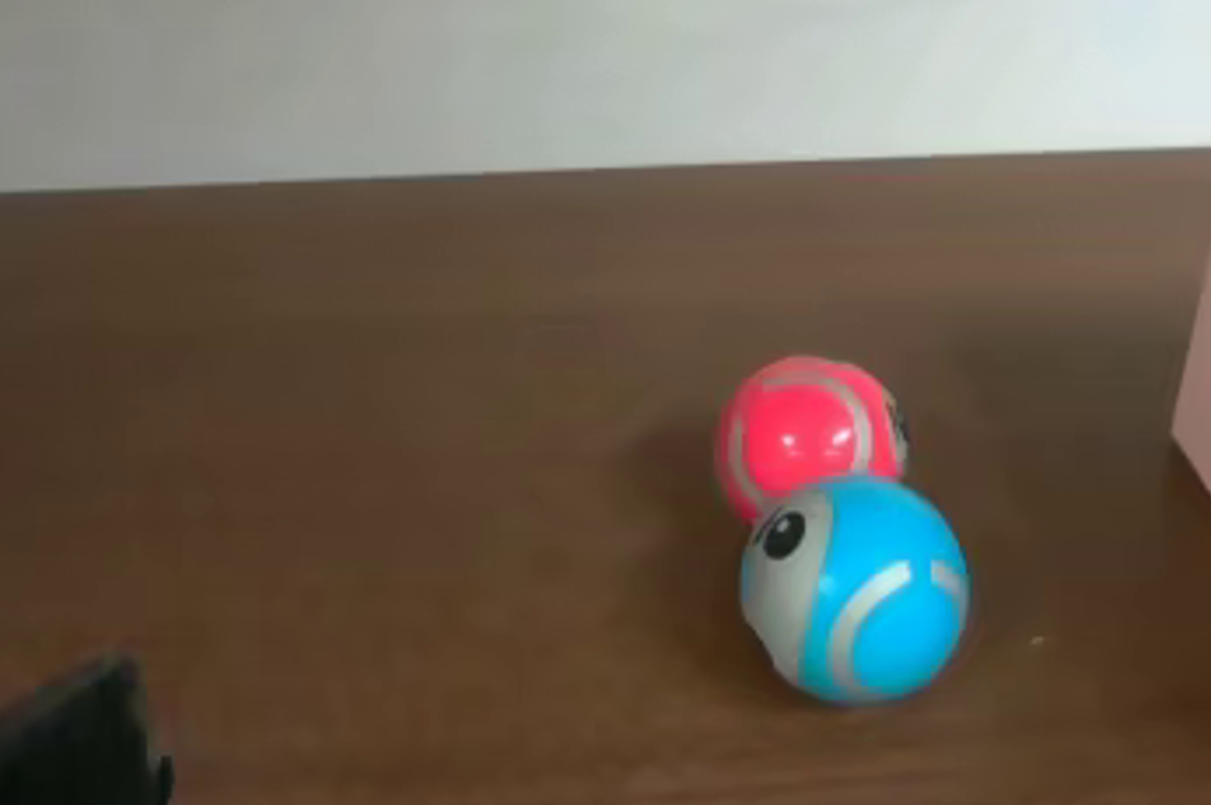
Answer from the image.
Can you estimate how wide the blue ball at (852, 572) actually is?
5.6 centimeters
Pick the farther one: the red ball at (813, 428) or the blue ball at (852, 572).
The red ball
